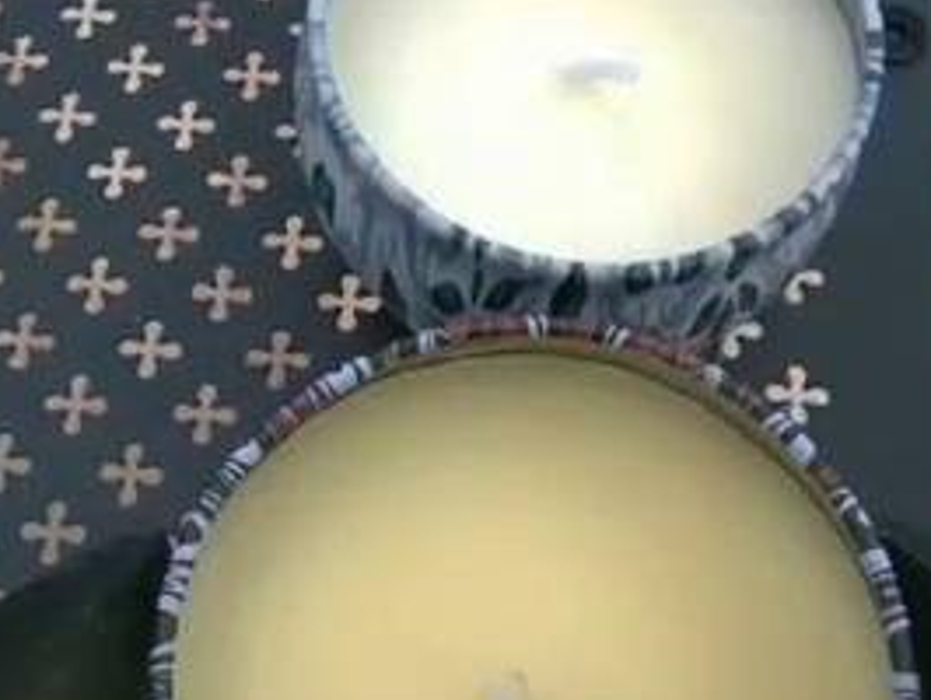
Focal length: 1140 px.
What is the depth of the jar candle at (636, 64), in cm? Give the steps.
Physical span ≈ 5.8 cm
Edge pixels: (304, 48), (880, 77)
Span in the image = √((880 − 304)² + (77 − 48)²) = 577 px
Distance = focal length × physical span ÷ span in the image = 1140 × 5.8 ÷ 577 = 11.5 cm
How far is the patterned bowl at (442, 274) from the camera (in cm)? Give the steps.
Physical span ≈ 5.8 cm
Edge pixels: (301, 42), (880, 84)
Span in the image = √((880 − 301)² + (84 − 42)²) = 581 px
Distance = focal length × physical span ÷ span in the image = 1140 × 5.8 ÷ 581 = 11.4 cm
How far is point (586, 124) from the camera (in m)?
0.11
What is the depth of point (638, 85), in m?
0.12
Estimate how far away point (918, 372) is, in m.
0.14
